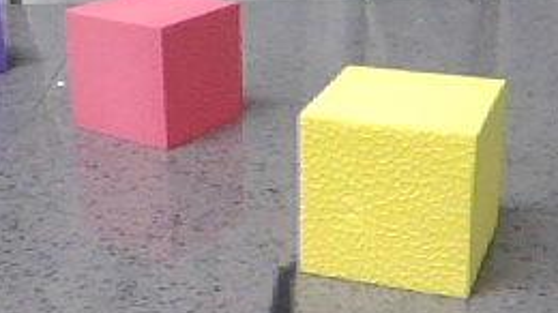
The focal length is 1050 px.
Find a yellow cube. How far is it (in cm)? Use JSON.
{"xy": [402, 148], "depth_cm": 34.4}
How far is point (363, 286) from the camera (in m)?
0.364
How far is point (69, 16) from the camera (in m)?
0.504
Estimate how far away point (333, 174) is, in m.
0.357
